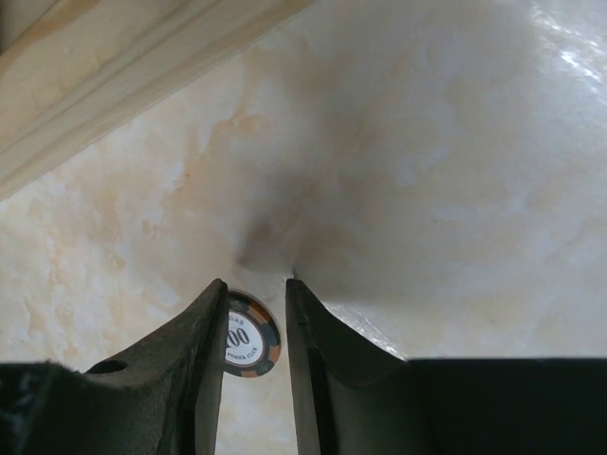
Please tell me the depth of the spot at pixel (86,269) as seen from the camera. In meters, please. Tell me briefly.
The spot at pixel (86,269) sits 0.187 meters from the camera.

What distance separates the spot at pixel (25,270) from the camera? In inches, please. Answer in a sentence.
The z-distance from the camera to the spot at pixel (25,270) is 8.0 inches.

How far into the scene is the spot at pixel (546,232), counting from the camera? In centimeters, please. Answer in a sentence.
From the lens, the spot at pixel (546,232) is about 11.8 centimeters away.

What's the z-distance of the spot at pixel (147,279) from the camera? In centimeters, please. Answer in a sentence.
From the lens, the spot at pixel (147,279) is about 17.5 centimeters away.

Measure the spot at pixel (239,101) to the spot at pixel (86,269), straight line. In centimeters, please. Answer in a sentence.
As the crow flies, the spot at pixel (239,101) to the spot at pixel (86,269) is 11.6 centimeters.

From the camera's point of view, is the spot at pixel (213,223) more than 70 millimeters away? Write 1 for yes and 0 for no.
1

